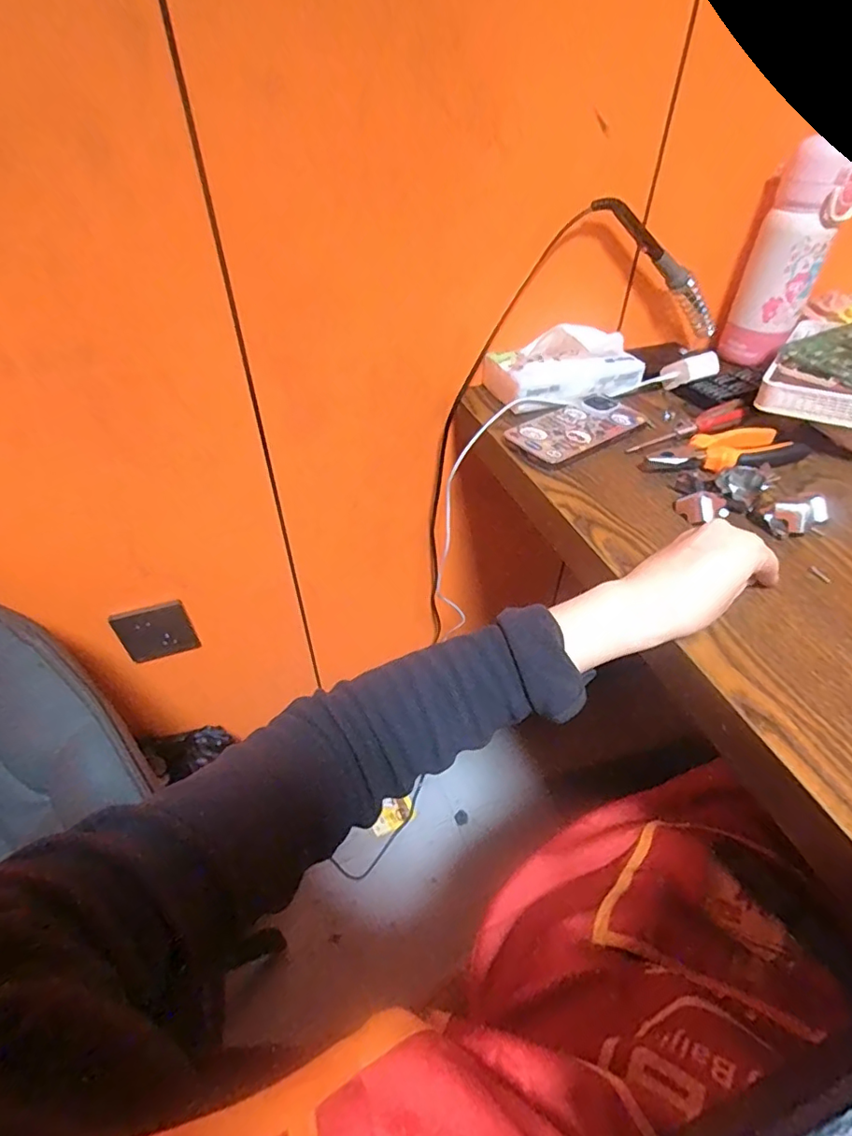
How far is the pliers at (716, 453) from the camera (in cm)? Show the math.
Opposite edges: (643, 466), (804, 445)
Real size across the line of sight ≈ 14.5 cm
Size in pixels = √((804 − 643)² + (466 − 445)²) = 162 px
Focal length ≈ 540 px
Depth = focal length × real size ÷ size in pixels = 540 × 14.5 ÷ 162 = 48.3 cm
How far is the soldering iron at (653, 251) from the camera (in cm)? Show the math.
Opposite edges: (603, 198), (715, 332)
Real size across the line of sight ≈ 18.4 cm
Size in pixels = √((715 − 603)² + (332 − 198)²) = 175 px
Depth = focal length × real size ÷ size in pixels = 540 × 18.4 ÷ 175 = 56.8 cm
